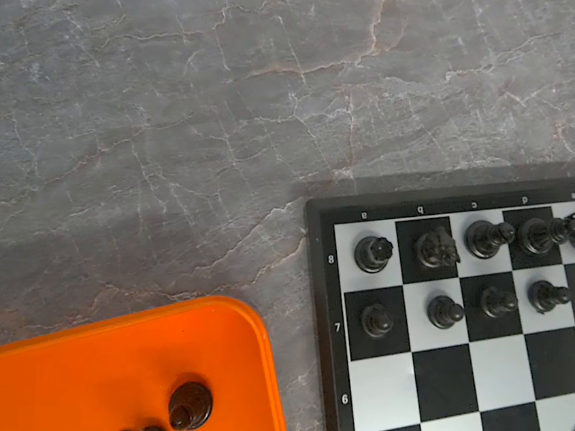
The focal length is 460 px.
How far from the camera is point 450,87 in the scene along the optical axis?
0.272 metres

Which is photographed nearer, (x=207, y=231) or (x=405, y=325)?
(x=405, y=325)

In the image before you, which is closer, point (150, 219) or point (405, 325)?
point (405, 325)

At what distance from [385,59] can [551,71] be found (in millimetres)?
114

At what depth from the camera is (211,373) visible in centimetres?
23.7

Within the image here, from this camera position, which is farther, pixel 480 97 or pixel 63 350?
pixel 480 97

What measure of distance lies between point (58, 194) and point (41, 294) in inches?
1.84

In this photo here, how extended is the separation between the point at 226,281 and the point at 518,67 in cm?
22.0

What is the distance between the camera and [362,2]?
28.0 cm

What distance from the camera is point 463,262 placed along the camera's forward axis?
0.237 m

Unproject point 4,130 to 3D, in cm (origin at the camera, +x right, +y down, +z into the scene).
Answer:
(-14.2, -4.2, 26.0)

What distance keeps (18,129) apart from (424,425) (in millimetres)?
250

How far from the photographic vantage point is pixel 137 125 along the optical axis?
262 mm

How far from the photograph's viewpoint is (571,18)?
0.284 metres

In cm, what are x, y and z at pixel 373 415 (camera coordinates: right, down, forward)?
(4.3, 9.0, 22.4)

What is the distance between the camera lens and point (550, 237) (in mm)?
213

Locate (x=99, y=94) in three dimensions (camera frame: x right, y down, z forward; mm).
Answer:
(-99, -62, 264)

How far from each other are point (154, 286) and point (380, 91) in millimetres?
162

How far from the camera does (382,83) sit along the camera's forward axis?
27.1 cm

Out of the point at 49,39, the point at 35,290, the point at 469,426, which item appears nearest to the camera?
the point at 469,426

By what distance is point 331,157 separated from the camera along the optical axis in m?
0.262

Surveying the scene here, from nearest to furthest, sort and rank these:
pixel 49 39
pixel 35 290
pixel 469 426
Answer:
pixel 469 426
pixel 35 290
pixel 49 39

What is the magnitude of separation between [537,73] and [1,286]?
0.323m
